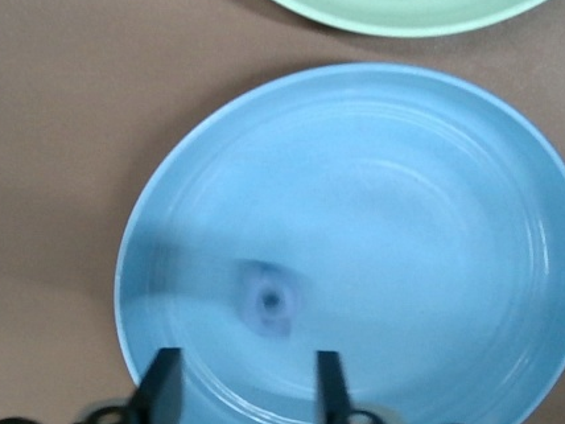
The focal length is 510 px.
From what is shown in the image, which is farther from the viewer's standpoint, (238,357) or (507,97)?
(238,357)

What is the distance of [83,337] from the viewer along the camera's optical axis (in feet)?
0.782

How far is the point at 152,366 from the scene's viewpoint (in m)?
0.152

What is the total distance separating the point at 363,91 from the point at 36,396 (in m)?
0.209

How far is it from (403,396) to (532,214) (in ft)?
0.345

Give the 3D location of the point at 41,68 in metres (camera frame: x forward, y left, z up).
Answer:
(0.199, 0.095, 0.057)

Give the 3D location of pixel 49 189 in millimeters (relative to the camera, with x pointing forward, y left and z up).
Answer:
(215, 98, 10)

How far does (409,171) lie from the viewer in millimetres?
217

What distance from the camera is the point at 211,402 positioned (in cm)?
23.7

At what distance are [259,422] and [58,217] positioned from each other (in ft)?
0.435

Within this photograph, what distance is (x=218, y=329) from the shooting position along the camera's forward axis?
0.753ft

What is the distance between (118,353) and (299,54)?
0.159 m

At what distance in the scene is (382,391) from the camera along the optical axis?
25.0 cm

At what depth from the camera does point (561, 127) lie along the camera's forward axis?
21.9cm

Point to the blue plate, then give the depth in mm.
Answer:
(448, 272), 233 mm

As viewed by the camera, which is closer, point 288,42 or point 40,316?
point 288,42

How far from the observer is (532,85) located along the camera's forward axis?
0.695 ft

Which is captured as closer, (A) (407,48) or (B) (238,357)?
(A) (407,48)
